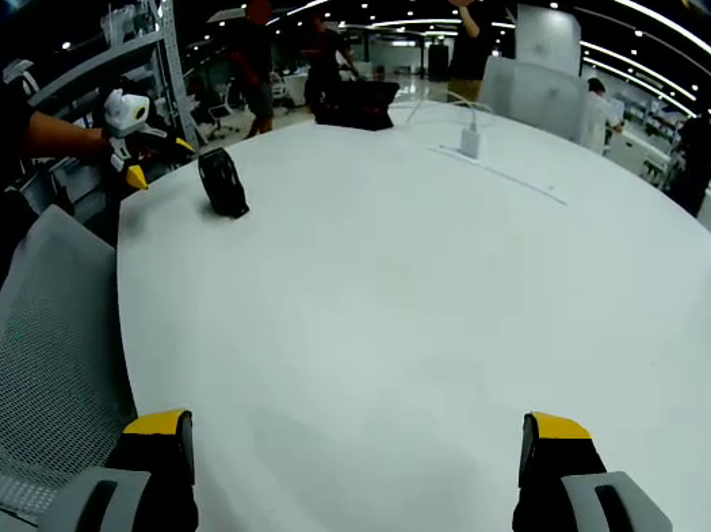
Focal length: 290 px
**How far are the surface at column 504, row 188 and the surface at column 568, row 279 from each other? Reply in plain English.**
Somewhere around 194 millimeters.

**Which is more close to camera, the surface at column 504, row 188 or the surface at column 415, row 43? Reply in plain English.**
Going with the surface at column 504, row 188.

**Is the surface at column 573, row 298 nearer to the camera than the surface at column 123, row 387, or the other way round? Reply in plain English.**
The surface at column 123, row 387.

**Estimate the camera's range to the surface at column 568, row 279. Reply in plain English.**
Looks like 242 millimeters.

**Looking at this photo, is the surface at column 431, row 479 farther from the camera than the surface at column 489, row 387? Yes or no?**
No

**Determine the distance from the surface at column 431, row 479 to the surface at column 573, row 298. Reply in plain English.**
Around 217 millimeters.

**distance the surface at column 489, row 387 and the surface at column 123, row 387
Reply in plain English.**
I get 312 millimeters.

